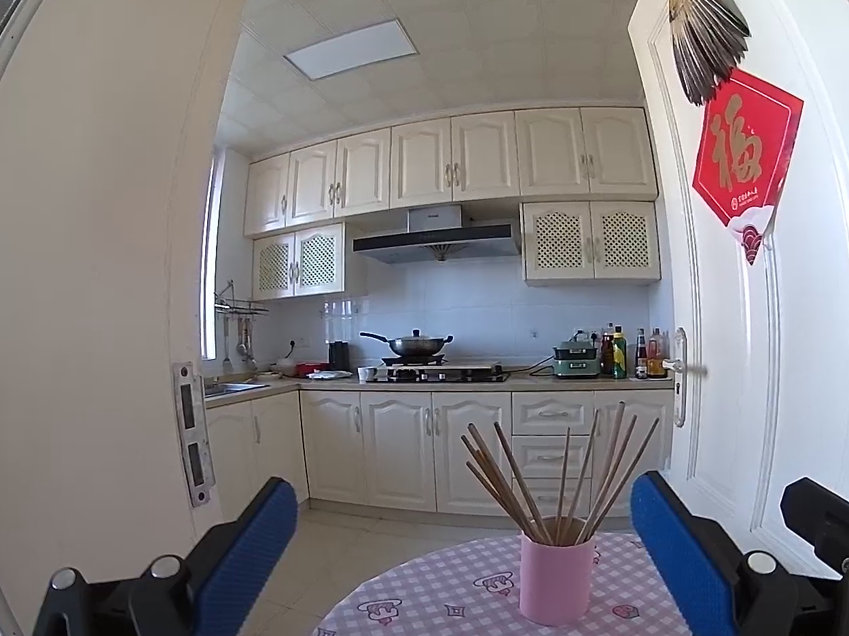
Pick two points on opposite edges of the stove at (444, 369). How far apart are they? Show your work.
Physical size ≈ 69.1 cm
Edge pixels: (379, 369), (502, 369)
Size in the image = 502 − 379 = 123 px
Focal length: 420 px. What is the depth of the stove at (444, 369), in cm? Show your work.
Depth = focal length × physical size ÷ size in the image = 420 × 69.1 ÷ 123 = 236.0 cm
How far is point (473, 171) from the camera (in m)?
2.15
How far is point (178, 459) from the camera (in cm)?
31.6
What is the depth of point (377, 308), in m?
2.71
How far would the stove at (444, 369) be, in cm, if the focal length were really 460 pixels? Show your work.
Depth = focal length × physical size ÷ size in the image = 460 × 69.1 ÷ 123 = 258.4 cm
